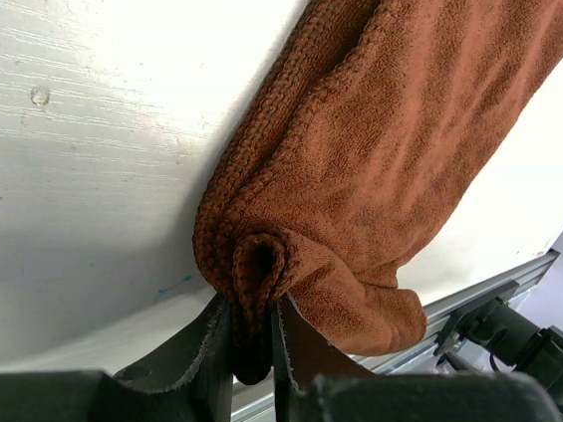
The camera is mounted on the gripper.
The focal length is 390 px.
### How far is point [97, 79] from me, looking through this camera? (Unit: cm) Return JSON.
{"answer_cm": 9.0}

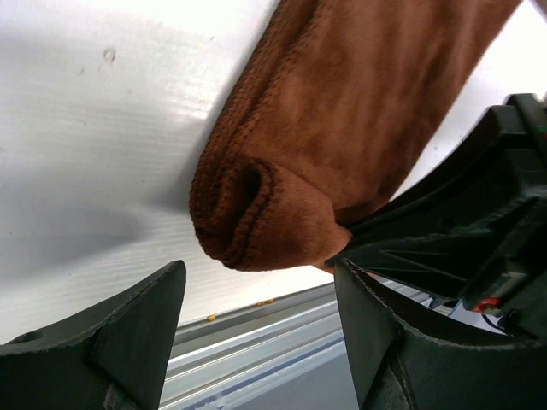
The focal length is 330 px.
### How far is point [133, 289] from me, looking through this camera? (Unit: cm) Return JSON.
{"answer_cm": 10.4}

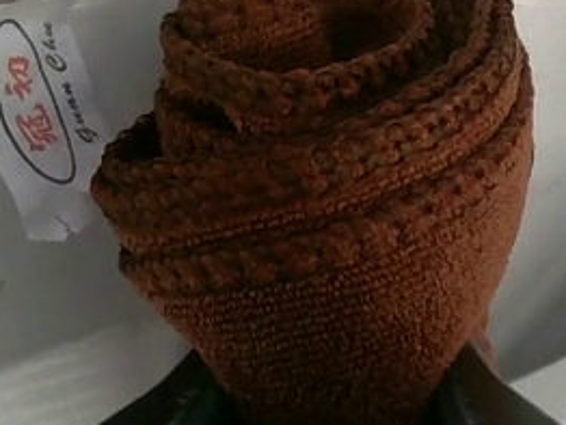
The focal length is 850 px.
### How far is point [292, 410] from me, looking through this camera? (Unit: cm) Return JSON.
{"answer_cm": 11.0}

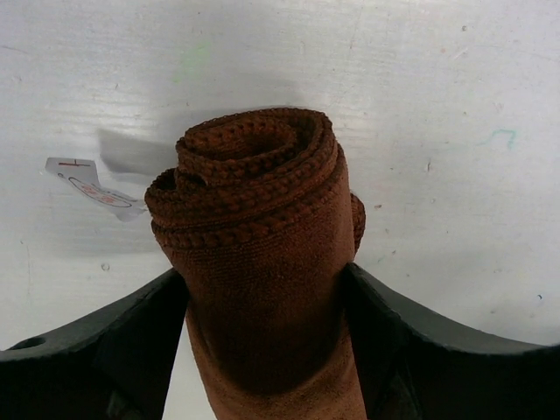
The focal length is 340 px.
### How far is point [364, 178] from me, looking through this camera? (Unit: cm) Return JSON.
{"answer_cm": 15.6}

